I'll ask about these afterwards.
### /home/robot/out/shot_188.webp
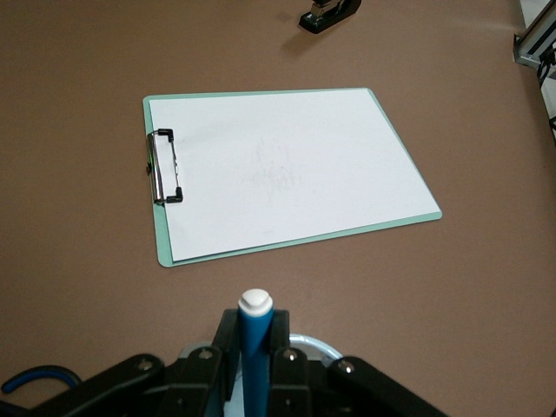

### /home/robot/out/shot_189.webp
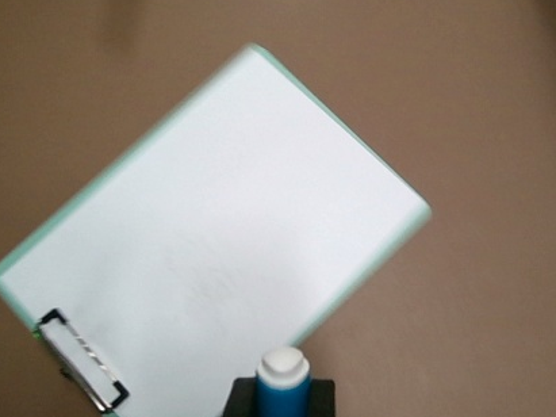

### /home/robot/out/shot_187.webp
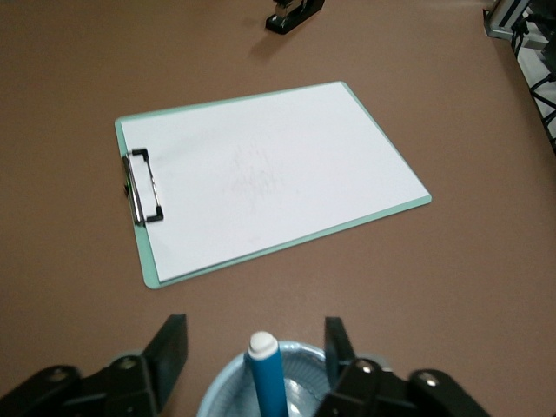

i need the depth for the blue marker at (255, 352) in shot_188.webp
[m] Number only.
0.151
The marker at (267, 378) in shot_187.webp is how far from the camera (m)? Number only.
0.162
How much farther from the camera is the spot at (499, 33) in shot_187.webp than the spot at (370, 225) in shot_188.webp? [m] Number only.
0.259
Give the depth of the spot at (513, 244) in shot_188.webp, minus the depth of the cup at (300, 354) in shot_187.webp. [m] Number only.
0.201
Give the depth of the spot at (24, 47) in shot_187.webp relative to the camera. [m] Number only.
0.453
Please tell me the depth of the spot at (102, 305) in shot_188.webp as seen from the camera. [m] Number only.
0.268
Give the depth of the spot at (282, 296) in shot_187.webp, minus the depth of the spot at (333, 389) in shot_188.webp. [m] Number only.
0.188
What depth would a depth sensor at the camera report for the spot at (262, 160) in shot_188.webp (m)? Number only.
0.377
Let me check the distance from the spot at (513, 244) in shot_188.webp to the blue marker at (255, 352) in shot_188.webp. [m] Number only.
0.364
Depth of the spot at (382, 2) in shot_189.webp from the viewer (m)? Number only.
0.496
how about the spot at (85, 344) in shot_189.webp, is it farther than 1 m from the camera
no
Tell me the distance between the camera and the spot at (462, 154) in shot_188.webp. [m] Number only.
0.450
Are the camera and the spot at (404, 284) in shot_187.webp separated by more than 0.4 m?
no
